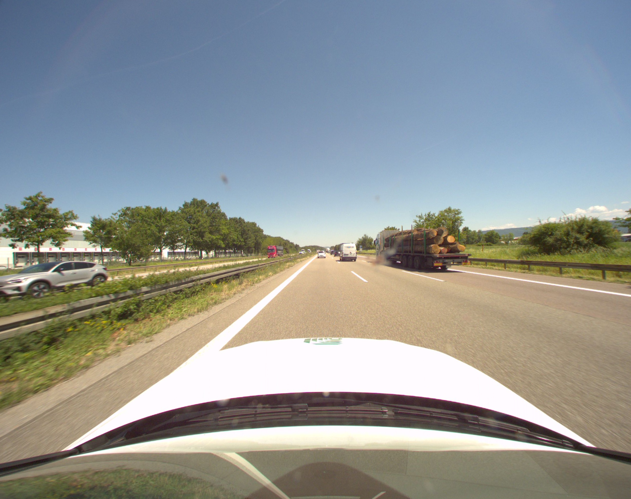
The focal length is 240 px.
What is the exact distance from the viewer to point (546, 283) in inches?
401

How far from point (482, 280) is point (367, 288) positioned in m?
6.45

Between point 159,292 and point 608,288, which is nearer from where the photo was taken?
point 159,292

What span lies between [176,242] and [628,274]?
255 ft

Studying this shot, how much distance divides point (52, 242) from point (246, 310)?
43.6 m

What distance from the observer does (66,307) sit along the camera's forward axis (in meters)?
3.93

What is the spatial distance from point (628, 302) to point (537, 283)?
3886mm

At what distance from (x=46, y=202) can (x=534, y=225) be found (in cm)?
5771

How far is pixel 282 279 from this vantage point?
1287cm

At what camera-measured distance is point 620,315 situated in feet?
17.4

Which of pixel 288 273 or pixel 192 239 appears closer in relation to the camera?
pixel 288 273

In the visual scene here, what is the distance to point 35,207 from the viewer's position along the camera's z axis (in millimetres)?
31425

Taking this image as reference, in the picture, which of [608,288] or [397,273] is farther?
[397,273]

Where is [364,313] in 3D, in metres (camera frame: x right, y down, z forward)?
(1.06, 1.54, 5.64)

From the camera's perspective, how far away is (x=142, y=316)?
5.42m

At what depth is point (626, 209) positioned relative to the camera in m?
14.0

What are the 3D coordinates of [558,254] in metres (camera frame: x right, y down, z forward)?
(17.23, 0.43, 17.08)

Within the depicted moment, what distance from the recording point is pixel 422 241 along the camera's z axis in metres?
18.2

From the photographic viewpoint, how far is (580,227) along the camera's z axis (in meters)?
17.7

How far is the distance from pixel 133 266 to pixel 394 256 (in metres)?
22.5

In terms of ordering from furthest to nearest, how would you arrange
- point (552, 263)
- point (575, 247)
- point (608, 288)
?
point (575, 247) → point (552, 263) → point (608, 288)

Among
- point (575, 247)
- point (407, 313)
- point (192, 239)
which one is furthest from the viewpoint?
point (192, 239)

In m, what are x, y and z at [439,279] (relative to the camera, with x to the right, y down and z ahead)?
(6.03, 1.58, 11.91)
